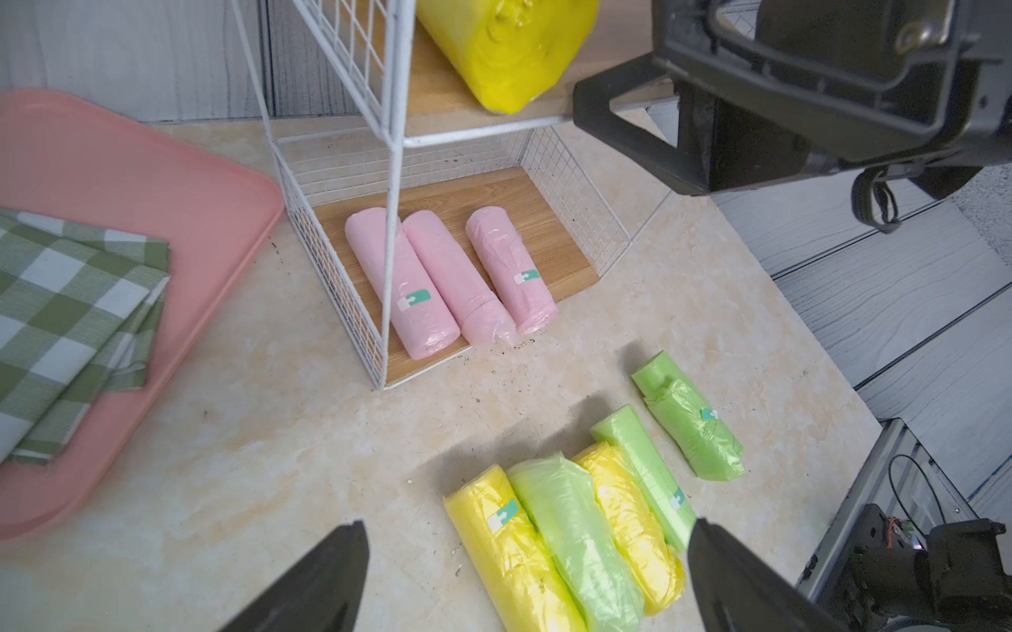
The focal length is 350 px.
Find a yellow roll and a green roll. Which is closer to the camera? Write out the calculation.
Yellow roll: at (500, 538), depth ≈ 25.8 cm
Green roll: at (676, 402), depth ≈ 37.5 cm
Depths: 25.8 < 37.5
Answer: yellow roll
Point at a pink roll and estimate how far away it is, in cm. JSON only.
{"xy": [423, 321], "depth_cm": 29.5}
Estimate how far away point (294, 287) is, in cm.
32.3
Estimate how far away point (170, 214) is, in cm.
30.5
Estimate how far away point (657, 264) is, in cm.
52.6
